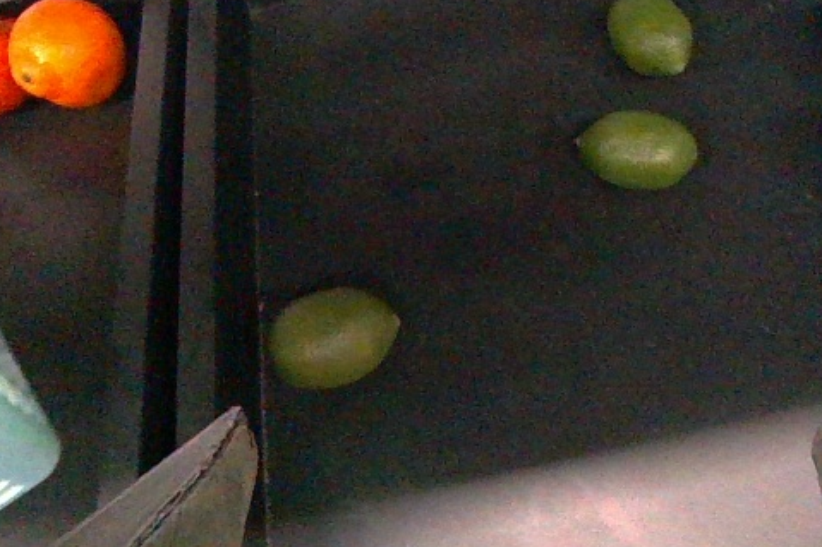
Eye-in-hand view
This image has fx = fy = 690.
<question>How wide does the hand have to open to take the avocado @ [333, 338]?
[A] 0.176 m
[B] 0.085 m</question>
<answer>[B]</answer>
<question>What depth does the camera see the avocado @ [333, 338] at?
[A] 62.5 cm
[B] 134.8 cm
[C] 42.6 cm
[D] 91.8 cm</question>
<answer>[C]</answer>
